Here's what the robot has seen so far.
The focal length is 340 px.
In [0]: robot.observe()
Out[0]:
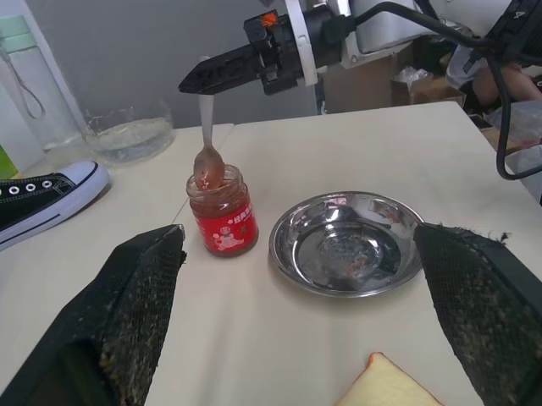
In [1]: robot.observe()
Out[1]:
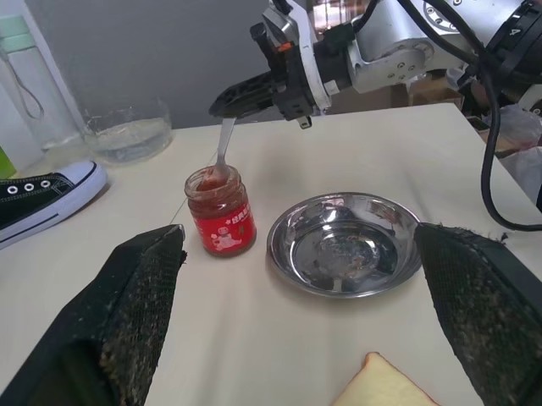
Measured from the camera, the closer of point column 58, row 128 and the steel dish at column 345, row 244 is the steel dish at column 345, row 244.
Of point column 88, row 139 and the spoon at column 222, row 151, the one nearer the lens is the spoon at column 222, row 151.
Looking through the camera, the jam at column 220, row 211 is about 30.3 cm away.
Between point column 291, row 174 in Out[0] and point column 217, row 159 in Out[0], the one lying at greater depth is point column 291, row 174 in Out[0].
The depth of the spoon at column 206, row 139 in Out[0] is 29.8 cm.
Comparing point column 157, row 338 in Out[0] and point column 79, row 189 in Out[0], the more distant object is point column 79, row 189 in Out[0].
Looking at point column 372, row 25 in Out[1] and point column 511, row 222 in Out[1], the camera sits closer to point column 372, row 25 in Out[1].
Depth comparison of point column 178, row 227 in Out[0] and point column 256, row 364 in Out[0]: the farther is point column 256, row 364 in Out[0].
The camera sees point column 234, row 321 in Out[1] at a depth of 27.2 cm.
